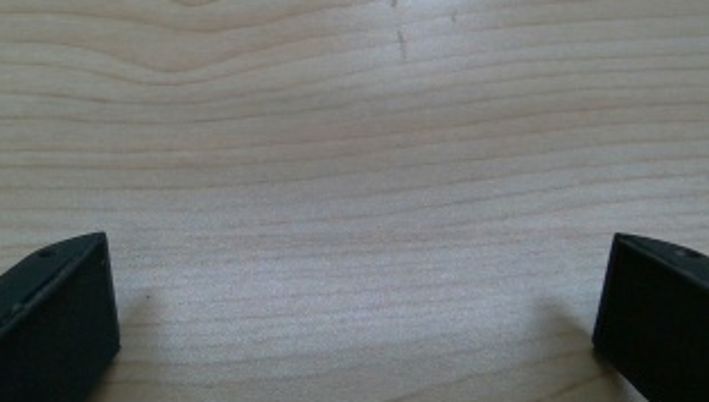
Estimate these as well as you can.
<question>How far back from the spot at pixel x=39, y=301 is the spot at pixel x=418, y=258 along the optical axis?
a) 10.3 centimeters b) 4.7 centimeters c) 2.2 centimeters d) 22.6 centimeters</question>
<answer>b) 4.7 centimeters</answer>
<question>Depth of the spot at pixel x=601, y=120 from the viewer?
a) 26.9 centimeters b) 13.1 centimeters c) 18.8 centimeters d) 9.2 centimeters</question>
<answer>b) 13.1 centimeters</answer>
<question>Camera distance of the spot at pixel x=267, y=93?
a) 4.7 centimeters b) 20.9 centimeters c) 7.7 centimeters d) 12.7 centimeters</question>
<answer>d) 12.7 centimeters</answer>
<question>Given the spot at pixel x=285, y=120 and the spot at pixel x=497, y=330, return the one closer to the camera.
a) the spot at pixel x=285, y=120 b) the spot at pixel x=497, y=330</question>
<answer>b) the spot at pixel x=497, y=330</answer>
